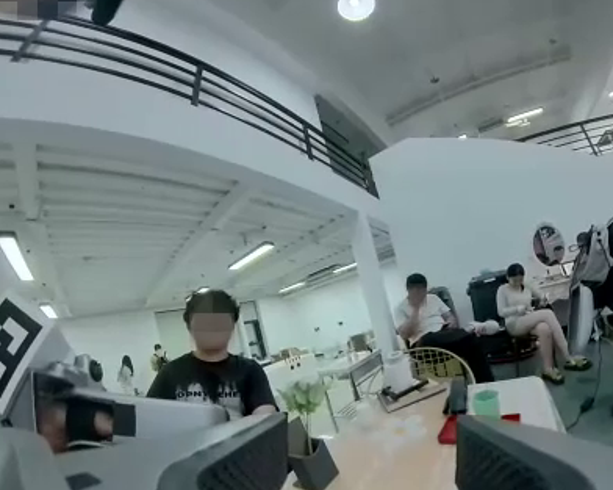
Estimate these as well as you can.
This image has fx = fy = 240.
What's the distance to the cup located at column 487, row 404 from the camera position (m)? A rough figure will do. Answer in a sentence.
Looking through the camera, the cup located at column 487, row 404 is about 0.34 m away.
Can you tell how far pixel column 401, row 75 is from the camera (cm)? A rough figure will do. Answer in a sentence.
The estimated depth of pixel column 401, row 75 from the camera is 431 cm.
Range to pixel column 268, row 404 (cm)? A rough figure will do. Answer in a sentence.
Relative to the camera, pixel column 268, row 404 sits at a depth of 79 cm.
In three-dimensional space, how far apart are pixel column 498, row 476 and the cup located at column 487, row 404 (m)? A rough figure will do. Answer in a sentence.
The cup located at column 487, row 404 lies at a distance from pixel column 498, row 476 of about 0.51 m.
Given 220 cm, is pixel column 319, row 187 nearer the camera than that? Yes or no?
No
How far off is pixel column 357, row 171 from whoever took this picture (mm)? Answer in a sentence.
The distance from the camera to pixel column 357, row 171 is 4168 mm.
